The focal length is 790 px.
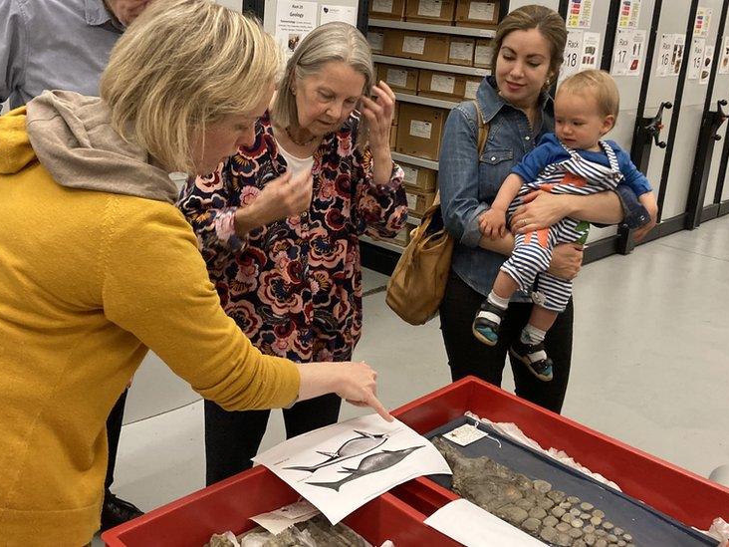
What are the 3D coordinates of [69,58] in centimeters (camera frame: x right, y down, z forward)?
(-72, -53, 192)

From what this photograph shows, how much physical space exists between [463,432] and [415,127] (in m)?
3.55

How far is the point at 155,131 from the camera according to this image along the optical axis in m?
1.08

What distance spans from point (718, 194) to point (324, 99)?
21.6 feet

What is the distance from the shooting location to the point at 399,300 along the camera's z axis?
2.24m

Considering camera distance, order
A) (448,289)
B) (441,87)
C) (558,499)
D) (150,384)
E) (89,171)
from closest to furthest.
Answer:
(89,171) < (558,499) < (448,289) < (150,384) < (441,87)

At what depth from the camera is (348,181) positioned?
189 cm

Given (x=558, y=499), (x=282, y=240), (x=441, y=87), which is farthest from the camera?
(x=441, y=87)

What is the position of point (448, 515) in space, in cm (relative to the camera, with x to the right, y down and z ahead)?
(14, 41, 133)

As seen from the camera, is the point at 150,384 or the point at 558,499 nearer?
the point at 558,499

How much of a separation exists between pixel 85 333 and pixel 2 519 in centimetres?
30

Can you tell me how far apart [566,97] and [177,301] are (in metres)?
1.38

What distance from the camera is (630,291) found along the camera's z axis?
17.1ft

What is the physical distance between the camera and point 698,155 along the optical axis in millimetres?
6818

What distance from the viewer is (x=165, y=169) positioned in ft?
3.71

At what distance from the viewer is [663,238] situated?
6609mm

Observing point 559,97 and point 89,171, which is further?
point 559,97

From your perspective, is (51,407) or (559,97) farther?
(559,97)

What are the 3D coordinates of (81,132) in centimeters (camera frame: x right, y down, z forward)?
(-39, -19, 108)

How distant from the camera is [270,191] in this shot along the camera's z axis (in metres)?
1.55

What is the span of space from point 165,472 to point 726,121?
6.14 m

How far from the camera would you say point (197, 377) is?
1.17 m

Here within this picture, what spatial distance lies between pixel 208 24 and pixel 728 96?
6969 mm
